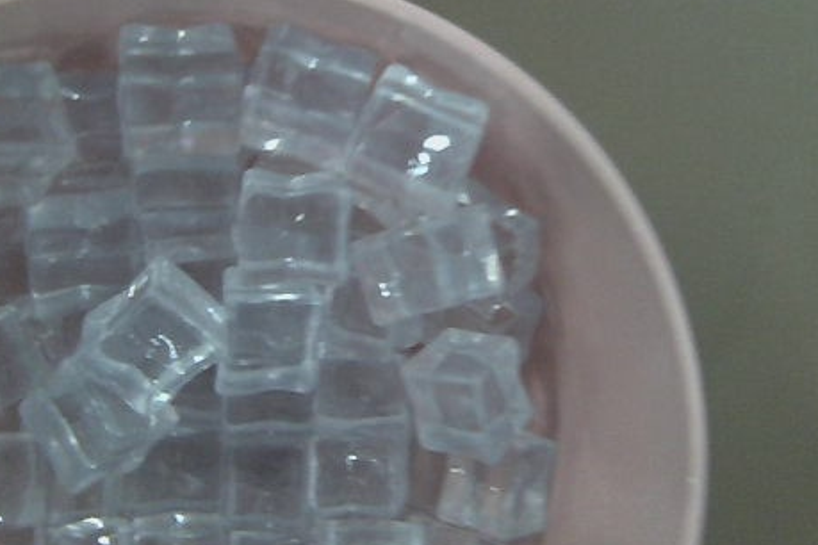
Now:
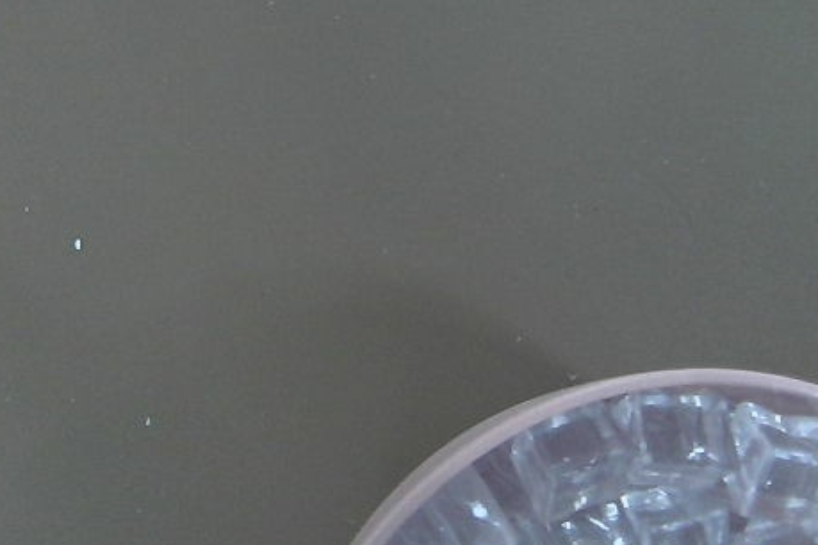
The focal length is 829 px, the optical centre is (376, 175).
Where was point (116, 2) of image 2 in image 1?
out of view
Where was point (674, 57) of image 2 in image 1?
out of view
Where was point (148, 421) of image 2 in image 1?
out of view
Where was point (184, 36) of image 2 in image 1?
out of view
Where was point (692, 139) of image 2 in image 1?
out of view
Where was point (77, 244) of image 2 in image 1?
out of view
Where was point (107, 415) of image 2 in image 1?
out of view
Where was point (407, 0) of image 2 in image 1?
out of view
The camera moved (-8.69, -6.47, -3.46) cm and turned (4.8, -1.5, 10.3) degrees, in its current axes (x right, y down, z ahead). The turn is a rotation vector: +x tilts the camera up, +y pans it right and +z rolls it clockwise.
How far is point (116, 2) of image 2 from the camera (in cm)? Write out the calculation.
In image 1: out of view, so can't triangulate
Estimated depth ≈ 27.7 cm
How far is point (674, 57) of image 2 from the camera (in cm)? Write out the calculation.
In image 1: out of view, so can't triangulate
Estimated depth ≈ 29.9 cm
